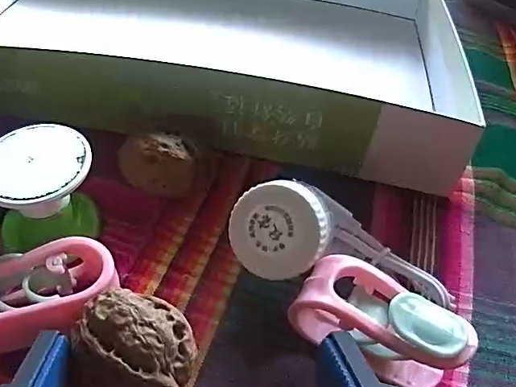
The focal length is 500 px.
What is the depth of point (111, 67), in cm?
16.4
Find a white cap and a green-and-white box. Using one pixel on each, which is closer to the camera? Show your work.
White cap: pixel (280, 225), depth ≈ 13.0 cm
Green-and-white box: pixel (284, 51), depth ≈ 22.7 cm
Depths: 13.0 < 22.7
Closer: white cap
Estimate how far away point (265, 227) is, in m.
0.133
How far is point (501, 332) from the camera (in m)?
0.131
